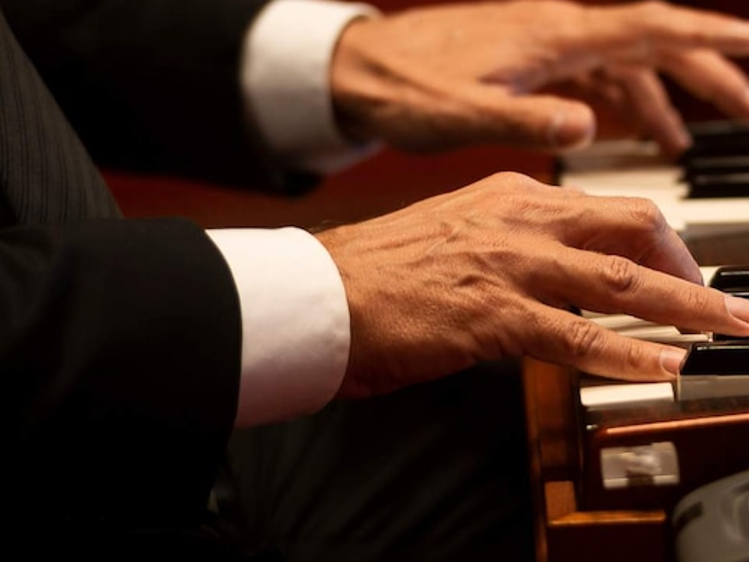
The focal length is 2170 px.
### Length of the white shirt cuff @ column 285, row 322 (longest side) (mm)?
81 mm

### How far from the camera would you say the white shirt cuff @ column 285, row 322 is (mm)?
934 mm

